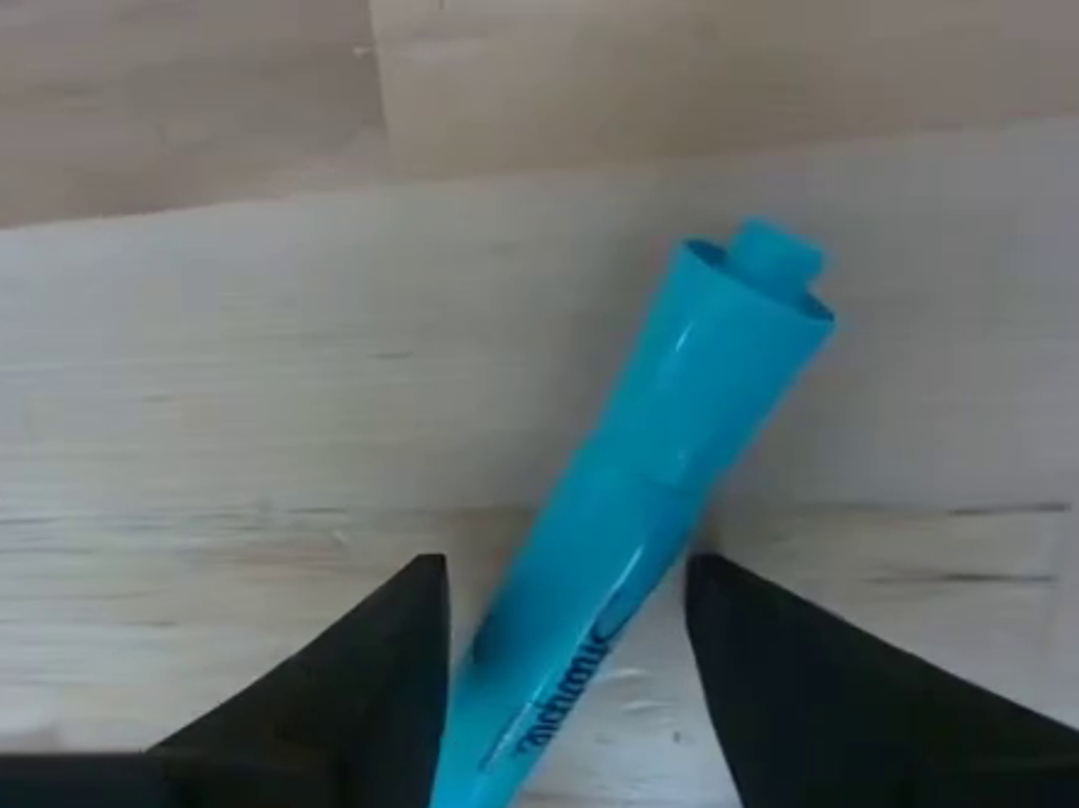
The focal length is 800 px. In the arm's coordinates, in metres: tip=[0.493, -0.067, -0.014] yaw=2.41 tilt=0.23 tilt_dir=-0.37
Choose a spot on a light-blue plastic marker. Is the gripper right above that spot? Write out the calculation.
Light-blue plastic marker: pixel (740, 325)
Where the gripper would land: (572, 577)
Error right in the image ≈ 0.016 m
Error up in the image ≈ 0.042 m
Image right, in the arm's axes = (cos(yaw), sin(yaw)) = (cos(2.41), sin(2.41)) = (-0.744, 0.668)
Image up, in the arm's axes = (-sin(yaw), cos(yaw)) = (-0.668, -0.744)
Move = error right × image right + error up × image up = 0.016 × (-0.744, 0.668) + 0.042 × (-0.668, -0.744) = (-0.040, -0.021) m
Target = tip + move = (0.493, -0.067) + (-0.040, -0.021) = (0.453, -0.088) m
Distance to move = √((-0.040)² + (-0.021)²) = 0.045 m
Lined up (within 0.02 m)? 0.045 ≥ 0.02, so no
